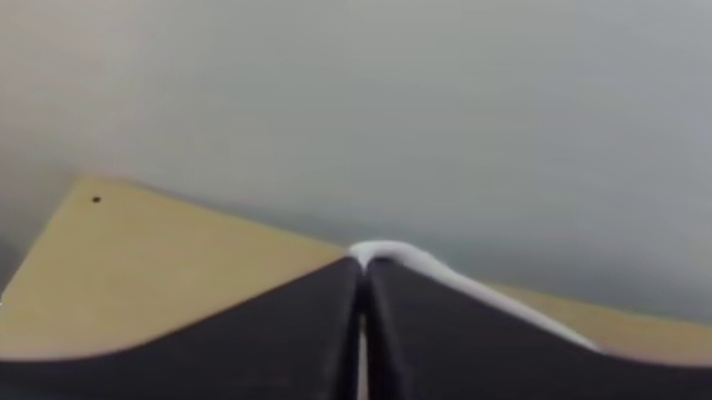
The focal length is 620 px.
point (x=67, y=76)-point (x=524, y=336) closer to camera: point (x=524, y=336)
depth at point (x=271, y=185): 0.466 m
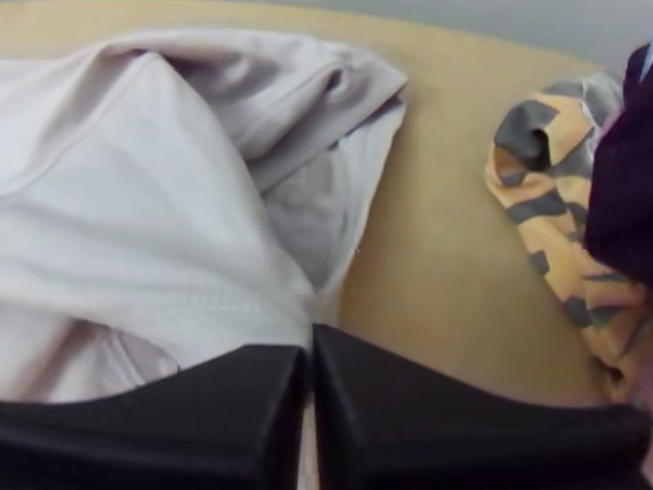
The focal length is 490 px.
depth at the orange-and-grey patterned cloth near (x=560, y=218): 0.210 m
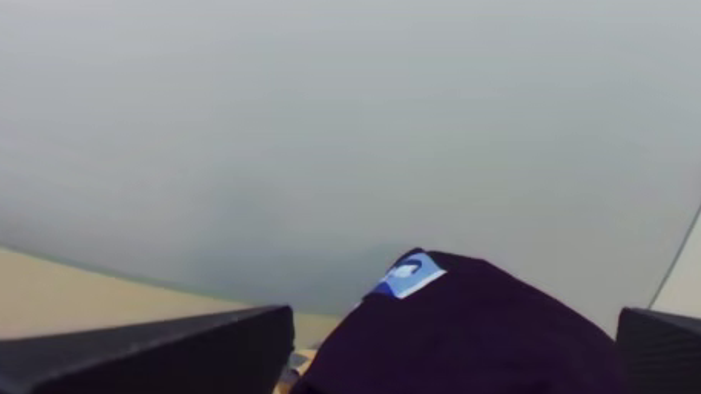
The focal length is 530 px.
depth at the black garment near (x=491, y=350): 0.304 m
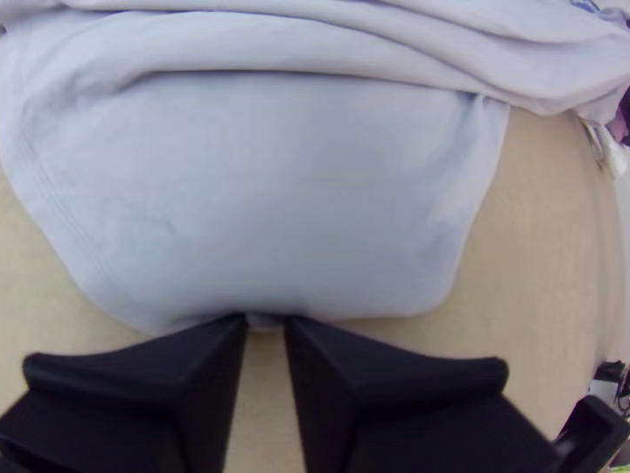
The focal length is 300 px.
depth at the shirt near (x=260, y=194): 0.123 m
